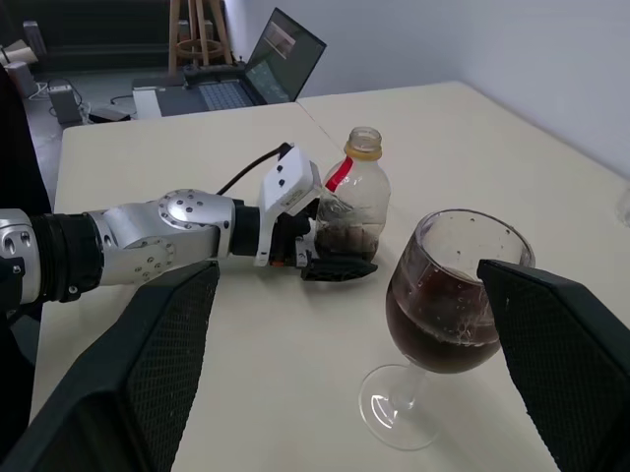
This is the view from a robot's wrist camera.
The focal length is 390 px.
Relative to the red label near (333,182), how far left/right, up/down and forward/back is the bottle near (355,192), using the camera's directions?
right 0.020 metres; down 0.009 metres; back 0.003 metres
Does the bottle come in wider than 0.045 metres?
yep
